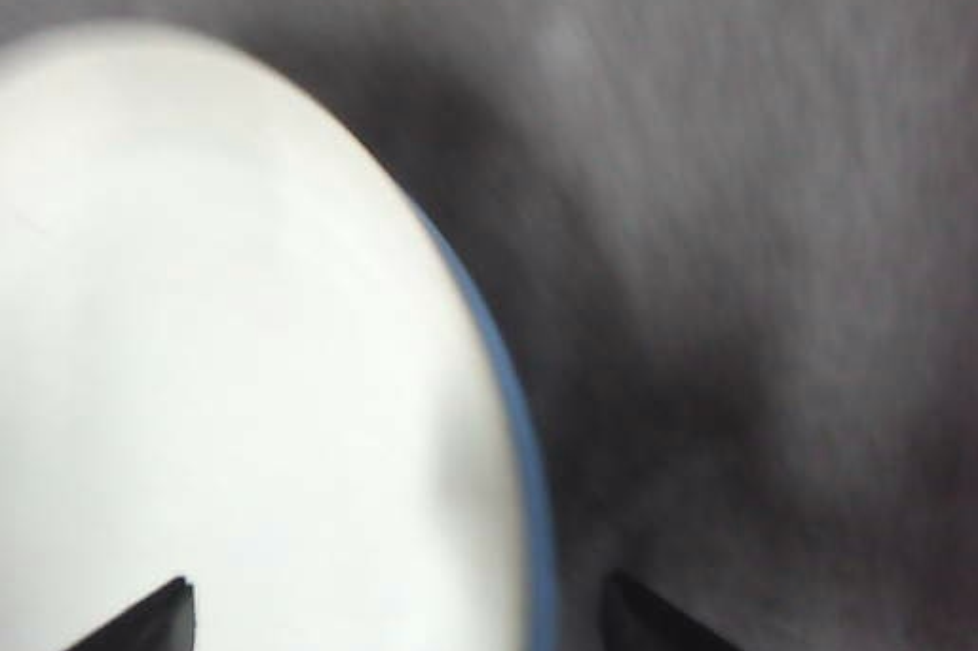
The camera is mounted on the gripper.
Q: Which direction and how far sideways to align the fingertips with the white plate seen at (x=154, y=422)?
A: 5.8 centimeters to the left
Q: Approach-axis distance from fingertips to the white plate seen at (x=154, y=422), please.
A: 8.4 centimeters
